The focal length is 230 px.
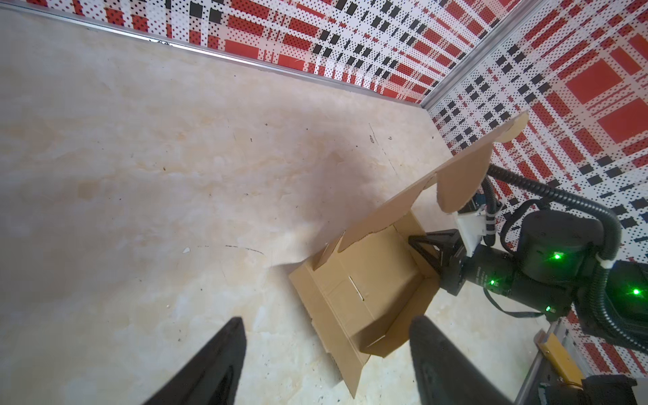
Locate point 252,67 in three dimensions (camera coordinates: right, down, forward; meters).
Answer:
(-0.150, -0.242, 0.447)

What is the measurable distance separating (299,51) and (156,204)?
444 mm

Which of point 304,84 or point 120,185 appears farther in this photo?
point 304,84

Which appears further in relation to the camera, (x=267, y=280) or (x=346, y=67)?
(x=346, y=67)

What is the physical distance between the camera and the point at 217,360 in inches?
2.82

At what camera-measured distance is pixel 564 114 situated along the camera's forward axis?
1.963 ft

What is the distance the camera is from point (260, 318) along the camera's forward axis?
0.873 ft

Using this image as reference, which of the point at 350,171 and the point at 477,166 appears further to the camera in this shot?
the point at 350,171

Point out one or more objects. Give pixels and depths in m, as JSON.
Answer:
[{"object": "paper box", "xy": [365, 291], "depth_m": 0.355}]

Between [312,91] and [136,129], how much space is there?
337 millimetres

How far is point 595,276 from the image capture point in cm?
24.4

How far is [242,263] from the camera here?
0.282 meters

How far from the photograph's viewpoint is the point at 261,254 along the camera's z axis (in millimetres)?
298

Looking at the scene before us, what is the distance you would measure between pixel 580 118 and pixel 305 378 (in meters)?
0.831

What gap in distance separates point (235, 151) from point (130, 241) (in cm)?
16.7

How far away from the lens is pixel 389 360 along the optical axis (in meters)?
0.326

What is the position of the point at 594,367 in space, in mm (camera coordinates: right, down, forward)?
(701, 414, 601)

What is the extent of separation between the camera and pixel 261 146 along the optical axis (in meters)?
0.374
